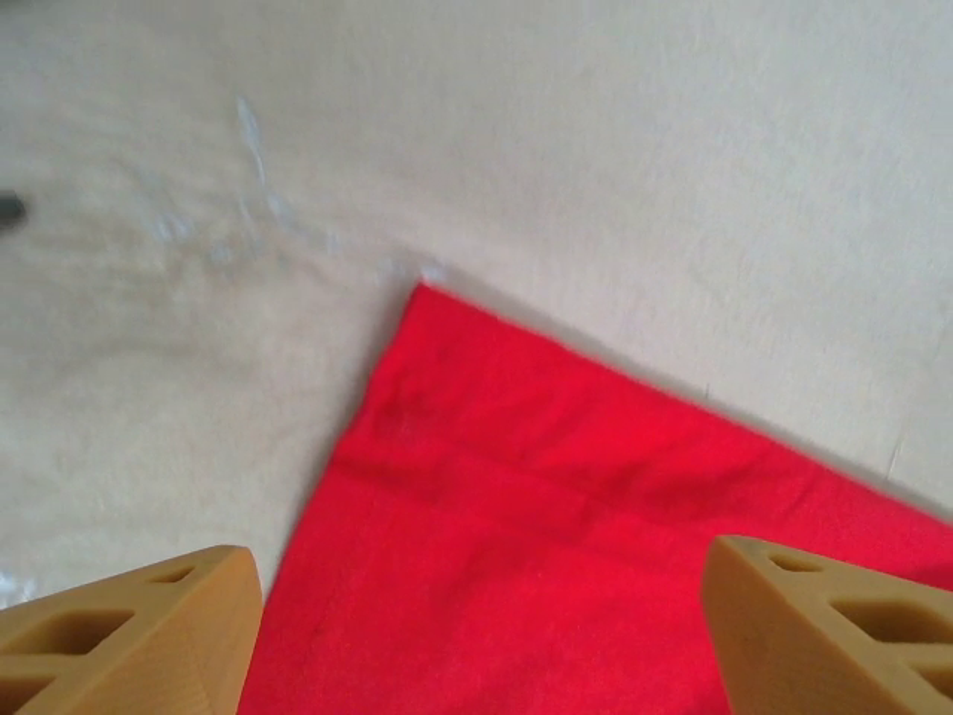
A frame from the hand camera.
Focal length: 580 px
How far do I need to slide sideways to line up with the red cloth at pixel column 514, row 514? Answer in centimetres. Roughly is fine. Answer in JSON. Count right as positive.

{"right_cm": 1}

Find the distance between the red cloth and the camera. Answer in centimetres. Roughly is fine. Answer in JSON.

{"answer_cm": 15}

